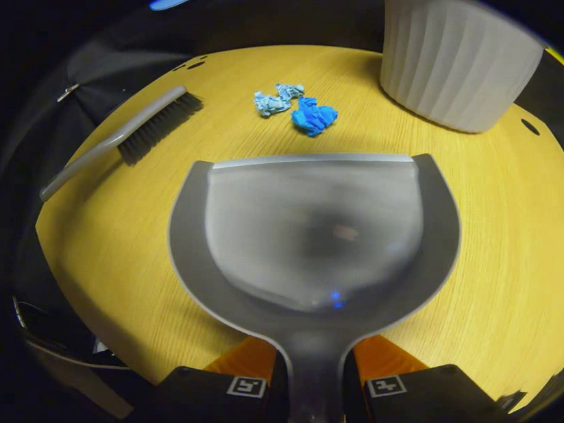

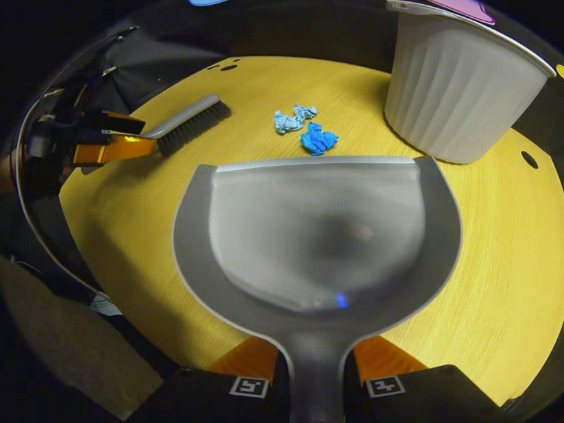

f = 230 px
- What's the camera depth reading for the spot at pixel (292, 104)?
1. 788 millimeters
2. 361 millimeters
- 2. 361 millimeters
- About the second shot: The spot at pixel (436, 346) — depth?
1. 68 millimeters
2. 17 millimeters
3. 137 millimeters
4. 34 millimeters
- 3. 137 millimeters
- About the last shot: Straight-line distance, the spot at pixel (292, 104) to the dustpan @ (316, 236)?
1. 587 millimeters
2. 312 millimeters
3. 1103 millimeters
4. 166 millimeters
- 2. 312 millimeters
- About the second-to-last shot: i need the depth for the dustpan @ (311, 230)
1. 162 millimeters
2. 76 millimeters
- 1. 162 millimeters
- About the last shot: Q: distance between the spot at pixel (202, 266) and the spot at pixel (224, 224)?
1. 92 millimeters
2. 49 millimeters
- 2. 49 millimeters
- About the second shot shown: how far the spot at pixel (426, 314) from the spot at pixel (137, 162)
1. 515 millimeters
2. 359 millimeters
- 1. 515 millimeters
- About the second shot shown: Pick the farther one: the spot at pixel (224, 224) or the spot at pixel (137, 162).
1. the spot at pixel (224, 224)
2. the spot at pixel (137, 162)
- 2. the spot at pixel (137, 162)
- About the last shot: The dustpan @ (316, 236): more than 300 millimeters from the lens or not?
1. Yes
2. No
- 2. No
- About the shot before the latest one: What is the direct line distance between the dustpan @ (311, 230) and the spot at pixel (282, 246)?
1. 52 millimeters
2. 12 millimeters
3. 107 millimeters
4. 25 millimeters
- 4. 25 millimeters
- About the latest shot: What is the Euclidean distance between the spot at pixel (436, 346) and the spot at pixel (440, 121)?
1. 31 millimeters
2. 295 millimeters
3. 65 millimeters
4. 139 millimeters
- 2. 295 millimeters
